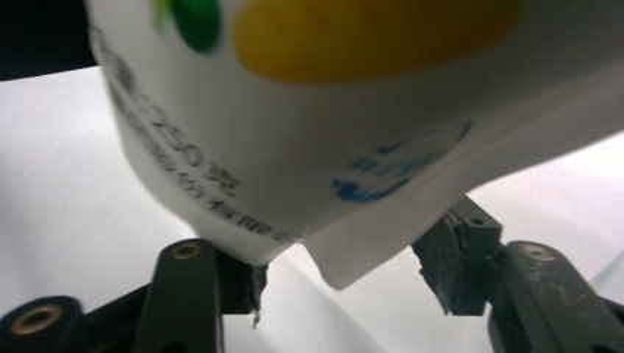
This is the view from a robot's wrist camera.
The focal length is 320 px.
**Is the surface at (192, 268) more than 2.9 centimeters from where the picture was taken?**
yes

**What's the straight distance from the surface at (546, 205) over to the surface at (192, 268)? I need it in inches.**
about 8.5 inches

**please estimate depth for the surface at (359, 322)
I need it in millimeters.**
about 135 millimeters

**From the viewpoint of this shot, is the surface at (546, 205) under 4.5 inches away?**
no

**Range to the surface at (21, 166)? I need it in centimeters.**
about 19.8 centimeters

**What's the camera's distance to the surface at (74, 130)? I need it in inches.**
about 9.1 inches

